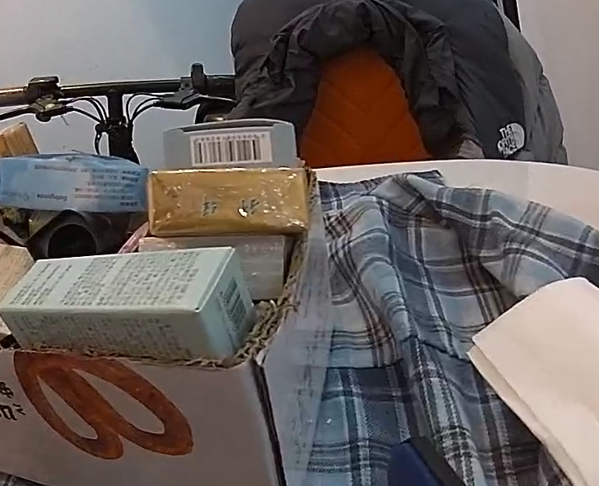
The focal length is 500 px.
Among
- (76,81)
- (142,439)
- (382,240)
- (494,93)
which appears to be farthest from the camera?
(76,81)

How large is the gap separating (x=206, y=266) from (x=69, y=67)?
52.96 inches

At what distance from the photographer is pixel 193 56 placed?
6.300 ft

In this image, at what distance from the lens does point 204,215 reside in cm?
15.9

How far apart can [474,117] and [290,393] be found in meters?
0.527

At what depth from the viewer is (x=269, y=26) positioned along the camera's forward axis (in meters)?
0.684

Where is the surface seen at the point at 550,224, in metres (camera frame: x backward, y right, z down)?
(-0.273, 0.152, -0.014)

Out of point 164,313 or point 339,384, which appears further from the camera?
point 339,384

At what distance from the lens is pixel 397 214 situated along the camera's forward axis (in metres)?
0.346

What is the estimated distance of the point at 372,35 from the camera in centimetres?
63.0

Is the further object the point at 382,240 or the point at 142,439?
the point at 382,240

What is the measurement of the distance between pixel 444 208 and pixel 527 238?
0.065 meters

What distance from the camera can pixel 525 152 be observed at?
2.080 feet

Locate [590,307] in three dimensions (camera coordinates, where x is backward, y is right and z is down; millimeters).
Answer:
(-202, 136, 25)

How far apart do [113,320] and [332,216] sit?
0.280m

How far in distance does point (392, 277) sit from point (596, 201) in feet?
0.763

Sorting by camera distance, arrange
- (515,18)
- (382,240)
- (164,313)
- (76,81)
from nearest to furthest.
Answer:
1. (164,313)
2. (382,240)
3. (76,81)
4. (515,18)

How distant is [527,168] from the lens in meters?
0.435

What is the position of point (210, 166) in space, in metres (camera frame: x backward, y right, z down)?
(-0.171, -0.030, -0.027)

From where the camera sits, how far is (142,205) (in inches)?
8.35

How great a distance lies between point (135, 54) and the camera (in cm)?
153.9

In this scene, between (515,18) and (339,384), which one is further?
(515,18)

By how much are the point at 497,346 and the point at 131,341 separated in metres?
0.153
